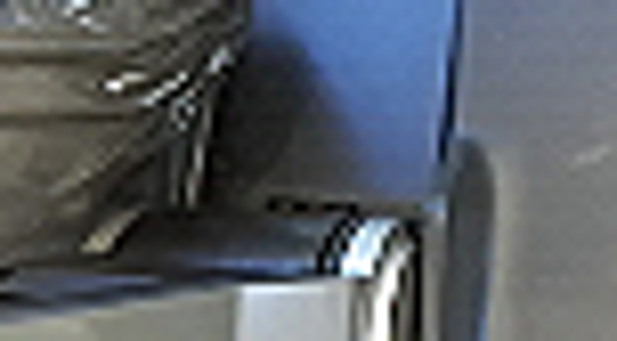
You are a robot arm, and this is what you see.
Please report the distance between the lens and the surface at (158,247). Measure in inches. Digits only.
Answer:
14.8
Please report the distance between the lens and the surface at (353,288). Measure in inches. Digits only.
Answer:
13.5
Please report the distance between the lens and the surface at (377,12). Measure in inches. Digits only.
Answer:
18.5
